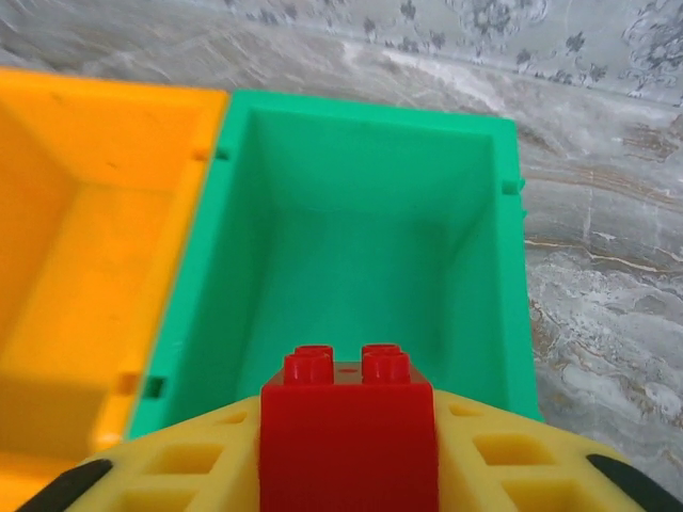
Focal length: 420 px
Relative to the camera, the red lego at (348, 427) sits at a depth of 2.8 in.
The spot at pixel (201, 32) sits 12.1 in from the camera.
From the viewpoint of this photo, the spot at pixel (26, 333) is 8.3 in away.
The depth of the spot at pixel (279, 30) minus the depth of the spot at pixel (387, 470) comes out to 9.3 in.
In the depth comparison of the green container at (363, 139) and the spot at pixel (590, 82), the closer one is the green container at (363, 139).
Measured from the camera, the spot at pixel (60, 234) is 9.2 in away.
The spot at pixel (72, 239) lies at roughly 9.1 in from the camera.
